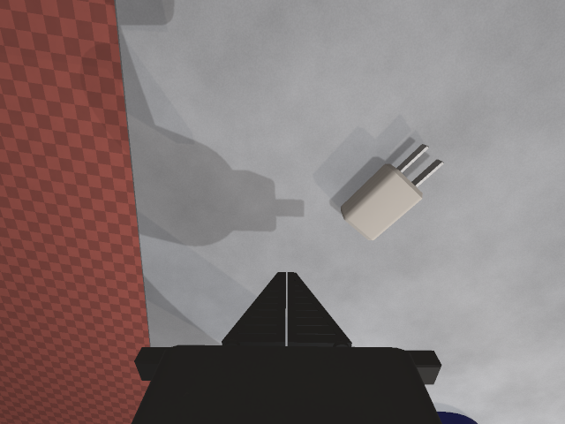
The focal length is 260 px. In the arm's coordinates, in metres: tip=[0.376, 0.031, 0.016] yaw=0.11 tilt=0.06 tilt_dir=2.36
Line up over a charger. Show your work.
Charger: at (386, 197)
Spot straight below the gripper: (289, 231)
Error right in the image ≈ 0.053 m
Error up in the image ≈ 0.031 m
Image right, in the arm's axes = (cos(yaw), sin(yaw)) = (cos(0.11), sin(0.11)) = (0.994, 0.110)
Image up, in the arm's axes = (-sin(yaw), cos(yaw)) = (-0.110, 0.994)
Move = error right · image right + error up · image up = 0.053 · (0.994, 0.110) + 0.031 · (-0.110, 0.994) = (0.049, 0.037) m
Goal = tip + move = (0.376, 0.031) + (0.049, 0.037) = (0.425, 0.068) m
Distance to move = √(0.049² + 0.037²) = 0.061 m
Already lined up (within 0.02 m)? 0.061 ≥ 0.02, so no
